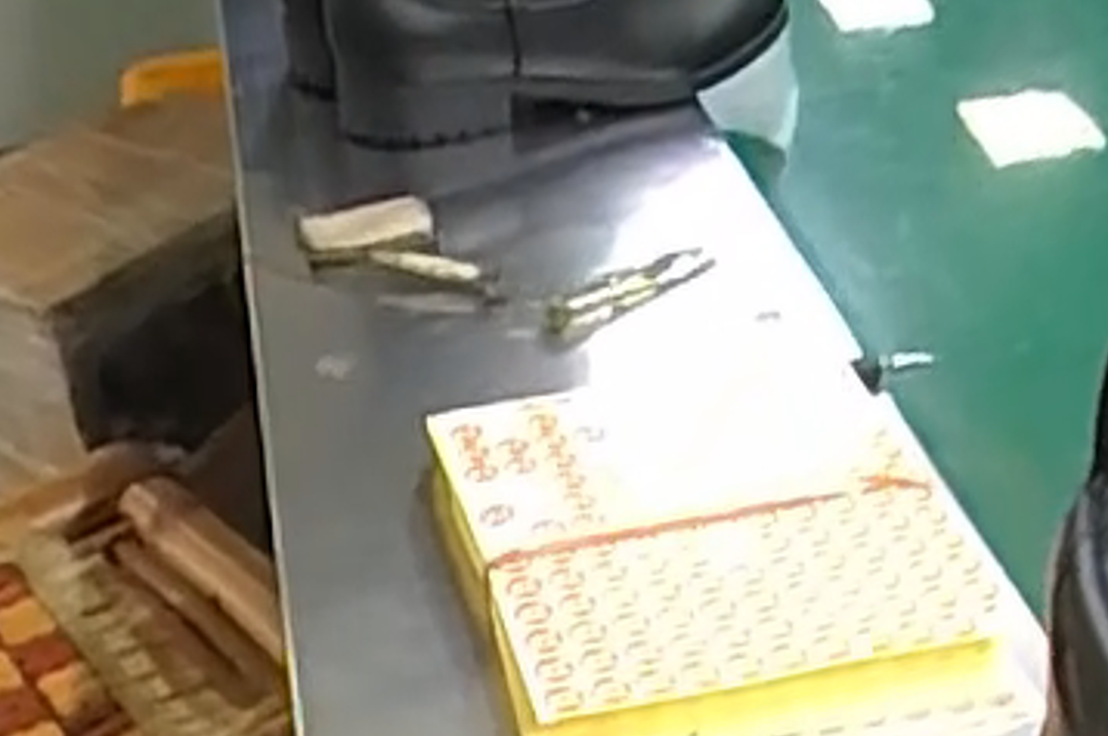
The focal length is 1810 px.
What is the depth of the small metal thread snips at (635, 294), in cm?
78.1
